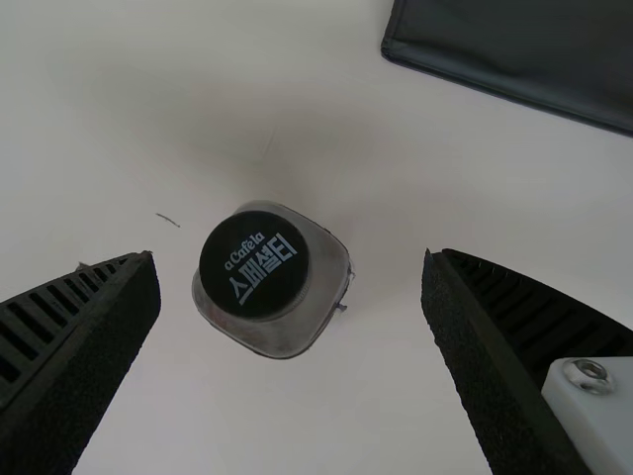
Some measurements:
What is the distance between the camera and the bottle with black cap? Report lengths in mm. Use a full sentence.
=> From the look of it, the bottle with black cap is 134 mm from the camera.
